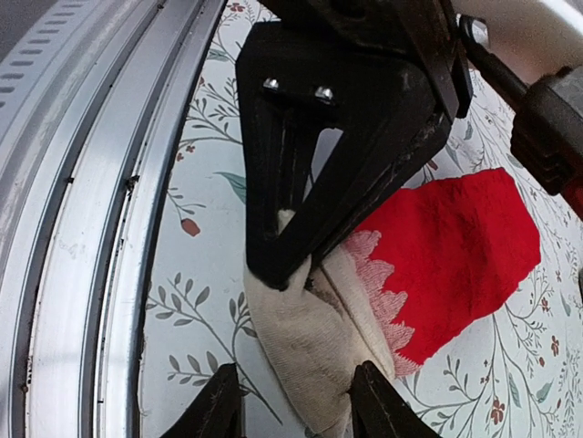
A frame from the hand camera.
Of the spot at pixel <449, 157> and the spot at pixel <230, 420>, the shallower in depth is the spot at pixel <230, 420>.
The direct distance between the spot at pixel <71, 19> and the spot at pixel <48, 256> works out to 6.5 inches.
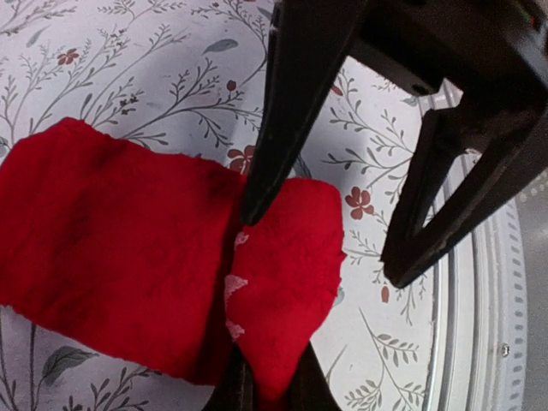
Of the spot at pixel <252, 84> and the spot at pixel <365, 320>, the shallower in depth is the spot at pixel <365, 320>.
The direct distance between the spot at pixel <36, 230> and the spot at pixel <365, 320> works out to 5.7 inches.
